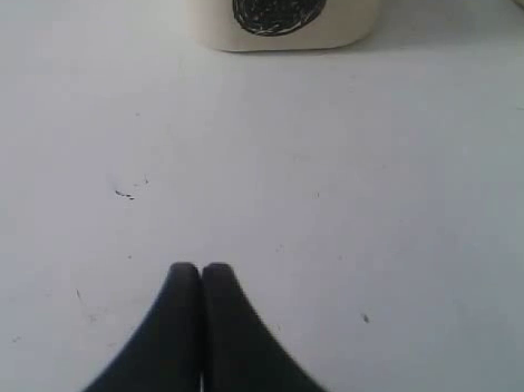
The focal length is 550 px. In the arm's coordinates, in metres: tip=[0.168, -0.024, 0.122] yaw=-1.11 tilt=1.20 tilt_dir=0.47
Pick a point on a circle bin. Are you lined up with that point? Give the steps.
Circle bin: at (284, 26)
Going straight down, the gripper lands: below the picture
Offset right in the picture ≈ 0.059 m
Offset up in the picture ≈ 0.277 m
Picture right, in the arm's axes = (cos(yaw), sin(yaw)) = (cos(-1.11), sin(-1.11)) = (0.445, -0.896)
Picture up, in the arm's axes = (-sin(yaw), cos(yaw)) = (0.896, 0.445)
Move = offset right × picture right + offset up × picture up = 0.059 × (0.445, -0.896) + 0.277 × (0.896, 0.445) = (0.274, 0.070) m
Goal = tip + move = (0.168, -0.024) + (0.274, 0.070) = (0.442, 0.046) m
Length of the move = √(0.274² + 0.070²) = 0.283 m
Lined up (within 0.02 m)? 0.283 ≥ 0.02, so no
